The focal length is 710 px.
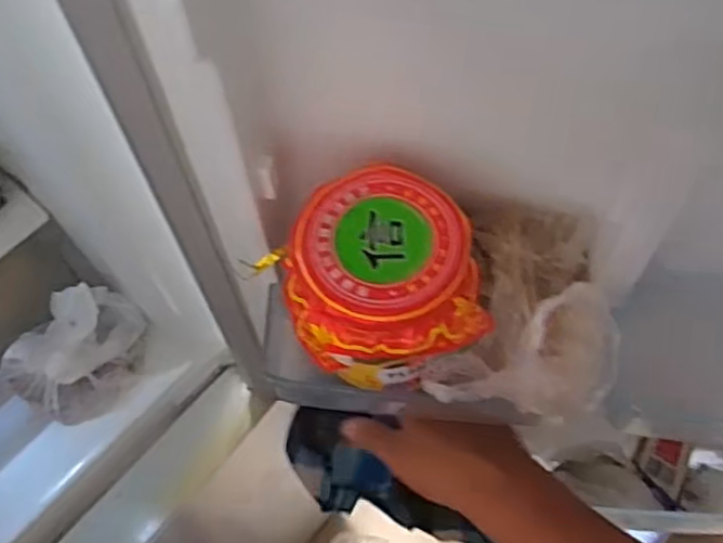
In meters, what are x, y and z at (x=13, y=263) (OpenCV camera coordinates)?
(-0.358, -0.008, 0.733)

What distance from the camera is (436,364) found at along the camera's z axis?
0.39m

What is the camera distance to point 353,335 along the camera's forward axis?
338 mm

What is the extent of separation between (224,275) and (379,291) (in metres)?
0.18

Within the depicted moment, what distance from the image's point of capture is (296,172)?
0.39m

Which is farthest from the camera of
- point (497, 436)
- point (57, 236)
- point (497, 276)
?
point (57, 236)

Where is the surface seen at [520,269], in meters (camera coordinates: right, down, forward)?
(0.083, -0.001, 0.375)

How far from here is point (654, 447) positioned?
0.62 metres

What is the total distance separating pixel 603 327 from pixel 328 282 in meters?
0.14

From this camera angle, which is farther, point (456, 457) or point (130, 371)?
point (130, 371)

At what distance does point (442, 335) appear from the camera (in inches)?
13.58

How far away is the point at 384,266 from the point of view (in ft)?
1.09

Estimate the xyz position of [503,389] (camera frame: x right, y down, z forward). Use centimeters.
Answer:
(7.0, 5.8, 35.5)

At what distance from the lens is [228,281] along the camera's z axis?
481mm

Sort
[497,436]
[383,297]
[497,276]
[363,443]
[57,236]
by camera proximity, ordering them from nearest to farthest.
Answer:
[383,297]
[497,276]
[497,436]
[363,443]
[57,236]

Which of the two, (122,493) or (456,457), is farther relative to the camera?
(122,493)

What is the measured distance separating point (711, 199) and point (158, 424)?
1.780 feet

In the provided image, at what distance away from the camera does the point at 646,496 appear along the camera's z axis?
0.58 m

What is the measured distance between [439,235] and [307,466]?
28.1 centimetres

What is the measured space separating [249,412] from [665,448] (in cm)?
39.4

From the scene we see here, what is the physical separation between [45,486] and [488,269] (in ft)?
1.67

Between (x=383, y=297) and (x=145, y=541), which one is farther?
(x=145, y=541)

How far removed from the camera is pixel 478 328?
1.184 ft
